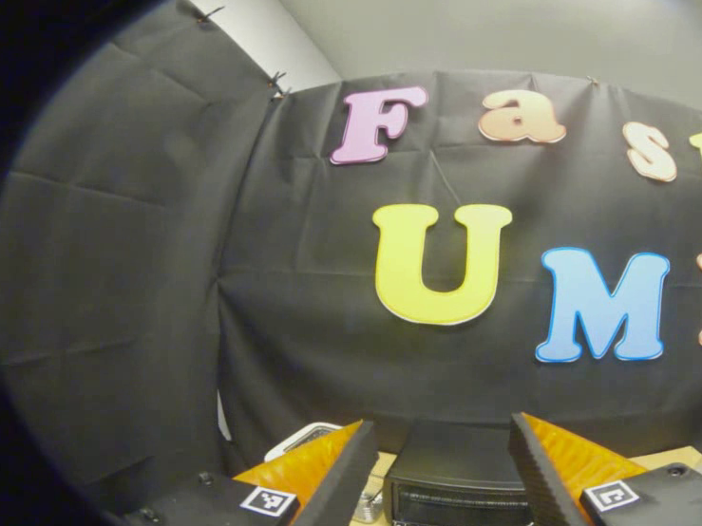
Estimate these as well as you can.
Who is nearer to the camera, pixel column 314, row 370 or pixel column 561, row 375? Answer: Pixel column 561, row 375 is nearer the lens.
Pixel column 640, row 291 is how far from the camera (millimetres)? Answer: It's about 477 millimeters away.
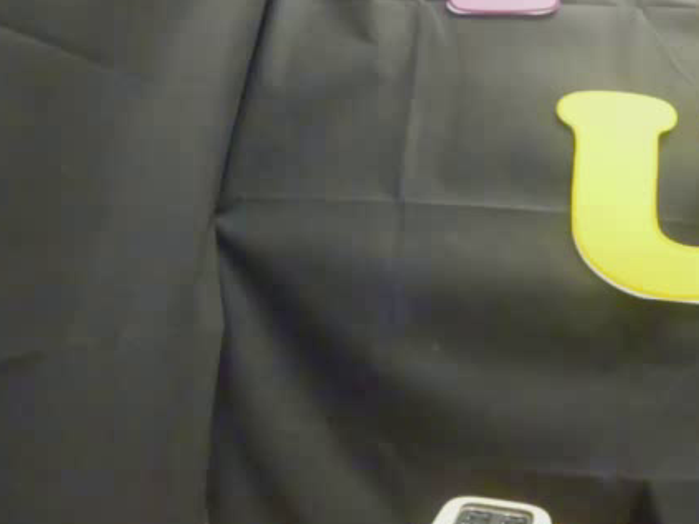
Who is nearer to the camera, pixel column 567, row 83 or pixel column 296, row 359? Answer: Pixel column 567, row 83 is nearer the lens.
Pixel column 625, row 243 is how far from the camera (millimetres)? Answer: It's about 645 millimeters away.
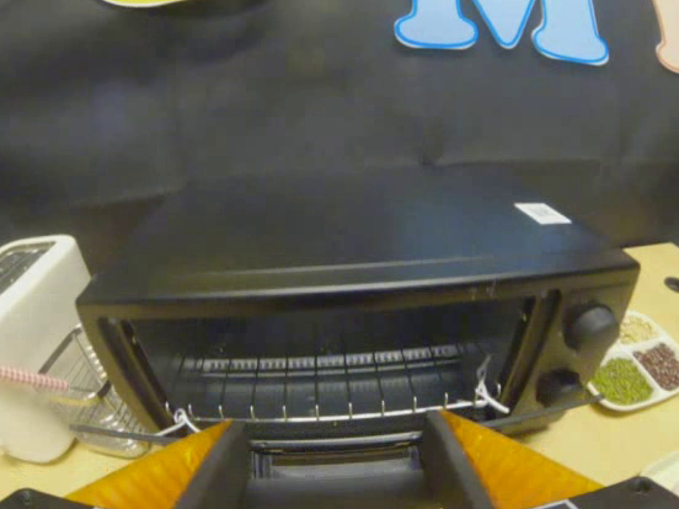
Who is nearer to the camera, pixel column 503, row 123 or pixel column 524, row 398? Answer: Pixel column 524, row 398 is nearer the lens.
Pixel column 91, row 150 is how far from the camera (millimetres)? Answer: It's about 441 millimeters away.
